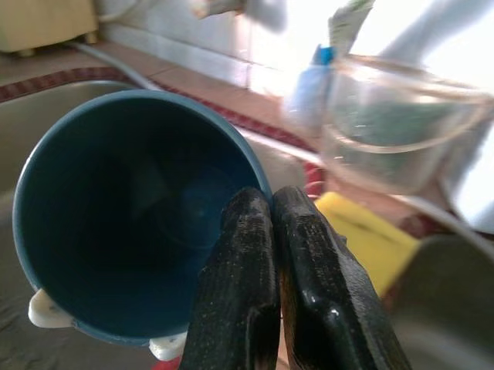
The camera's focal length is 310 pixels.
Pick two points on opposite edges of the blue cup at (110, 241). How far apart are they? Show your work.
Physical span: about 8.3 cm
Endpoints: (60, 326), (194, 102)
Span in pixels = sqrt((194 - 60)^2 + (326 - 102)^2) = 261 px
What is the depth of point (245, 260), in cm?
6.1
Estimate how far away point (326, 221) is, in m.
0.075
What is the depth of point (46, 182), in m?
0.110
